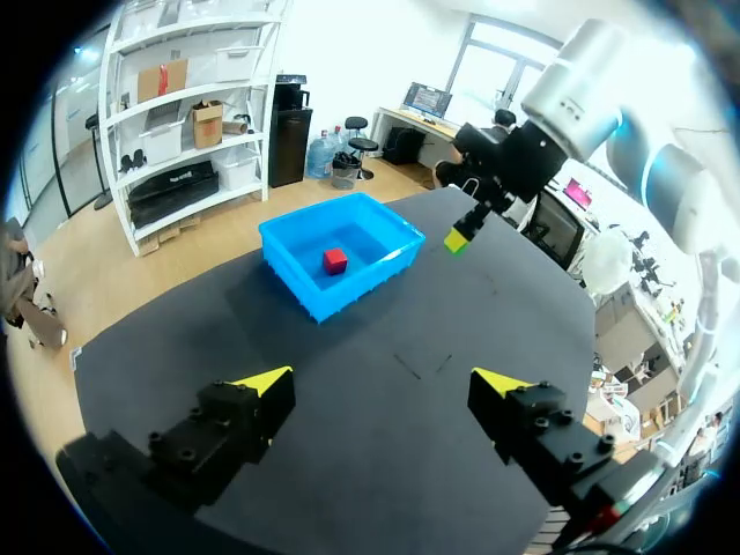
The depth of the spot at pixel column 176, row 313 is 26.5 cm.
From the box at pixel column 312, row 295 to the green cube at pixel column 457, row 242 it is 18.3 cm.
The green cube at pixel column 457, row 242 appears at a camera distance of 27.1 cm.
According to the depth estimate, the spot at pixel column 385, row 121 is 243.1 cm from the camera.
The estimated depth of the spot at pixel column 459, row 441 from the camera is 25.7 cm.
